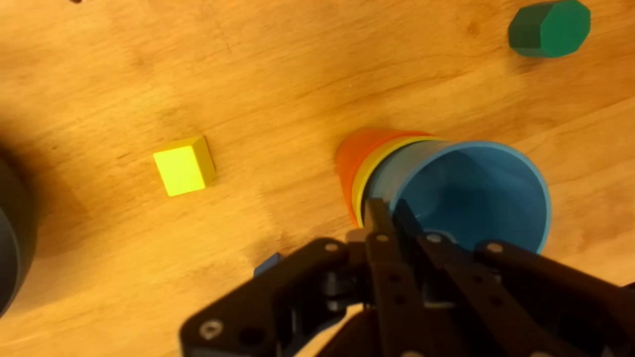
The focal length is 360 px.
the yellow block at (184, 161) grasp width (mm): 39
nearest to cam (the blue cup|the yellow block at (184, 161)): blue cup
